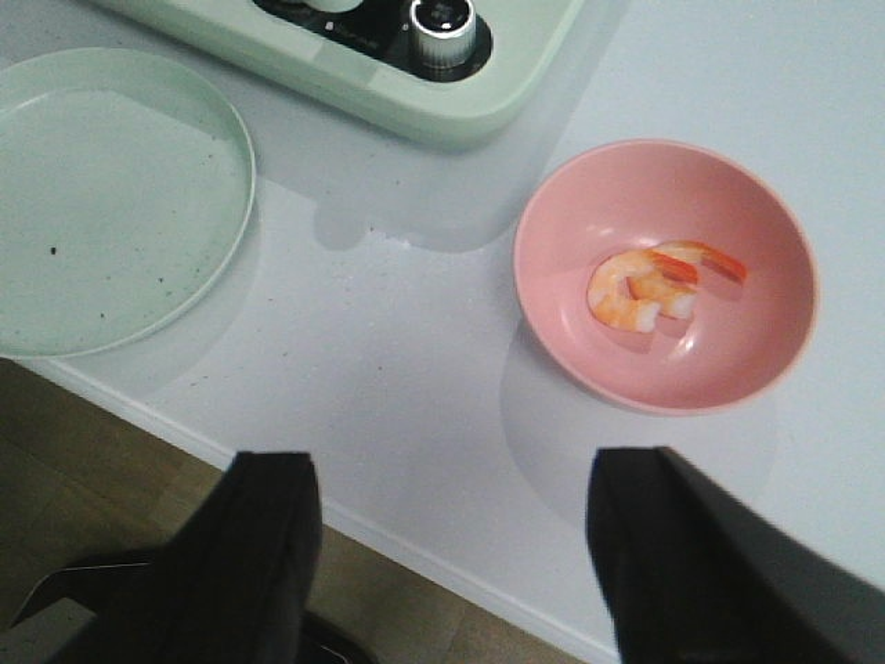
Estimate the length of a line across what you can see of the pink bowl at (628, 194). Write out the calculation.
Real size ~ 13.1 cm
Edge pixels: (558, 170), (771, 382)
Size in pixels = sqrt((771 - 558)**2 + (382 - 170)**2) = 301 px
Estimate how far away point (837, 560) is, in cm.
31.1
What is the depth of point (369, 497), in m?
0.319
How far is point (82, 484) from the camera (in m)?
1.092
